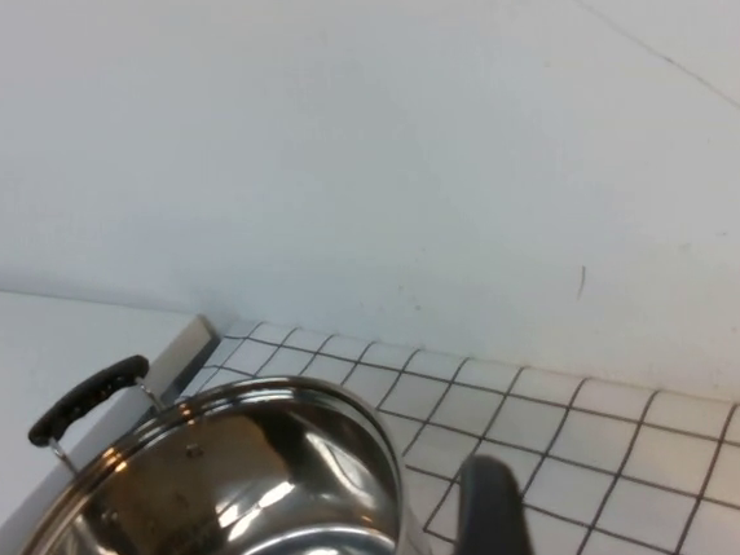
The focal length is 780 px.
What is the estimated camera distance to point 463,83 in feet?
1.497

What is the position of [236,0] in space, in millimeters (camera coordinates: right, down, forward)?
(-85, -175, 505)

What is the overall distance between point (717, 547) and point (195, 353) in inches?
20.77

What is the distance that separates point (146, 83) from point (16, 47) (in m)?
0.146

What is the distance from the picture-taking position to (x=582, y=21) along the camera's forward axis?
39.6 centimetres

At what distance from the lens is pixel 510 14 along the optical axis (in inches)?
16.31

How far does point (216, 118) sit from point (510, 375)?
294 mm

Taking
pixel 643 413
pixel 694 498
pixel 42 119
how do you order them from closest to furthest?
pixel 694 498 → pixel 643 413 → pixel 42 119

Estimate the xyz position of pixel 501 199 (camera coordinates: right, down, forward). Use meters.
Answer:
(0.083, -0.049, 0.500)

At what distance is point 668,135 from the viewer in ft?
1.350

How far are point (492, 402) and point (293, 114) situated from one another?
25.4 cm

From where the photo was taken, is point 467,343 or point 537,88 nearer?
point 537,88

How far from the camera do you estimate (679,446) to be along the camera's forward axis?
19.45 inches

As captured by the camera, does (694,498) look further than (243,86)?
No

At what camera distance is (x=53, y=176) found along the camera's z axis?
2.543ft

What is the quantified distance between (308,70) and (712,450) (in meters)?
0.346

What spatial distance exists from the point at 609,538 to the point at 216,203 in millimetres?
400

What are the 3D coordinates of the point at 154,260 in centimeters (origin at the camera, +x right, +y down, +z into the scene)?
(-21.5, -1.7, 78.3)

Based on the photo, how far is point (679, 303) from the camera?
1.573 feet

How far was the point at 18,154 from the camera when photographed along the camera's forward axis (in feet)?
2.570

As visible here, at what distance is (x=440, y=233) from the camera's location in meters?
0.549

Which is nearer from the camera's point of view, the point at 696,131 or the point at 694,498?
the point at 696,131

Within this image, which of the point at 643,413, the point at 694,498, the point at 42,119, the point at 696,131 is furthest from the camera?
the point at 42,119
